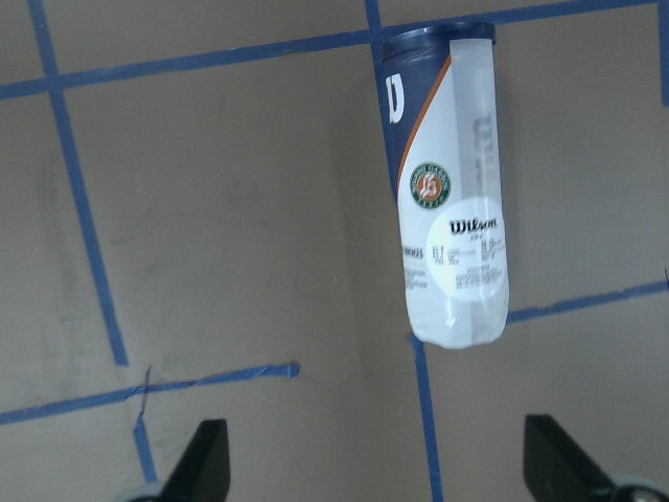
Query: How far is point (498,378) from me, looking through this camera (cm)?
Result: It's 42.3 cm away.
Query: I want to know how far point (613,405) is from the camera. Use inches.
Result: 17.3 in from the camera.
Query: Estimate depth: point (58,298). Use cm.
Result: 37.0 cm, roughly.
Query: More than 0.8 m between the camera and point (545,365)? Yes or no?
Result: no
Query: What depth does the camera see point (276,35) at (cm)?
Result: Estimated at 35.5 cm.
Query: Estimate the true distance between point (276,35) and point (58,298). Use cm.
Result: Approximately 25.8 cm.
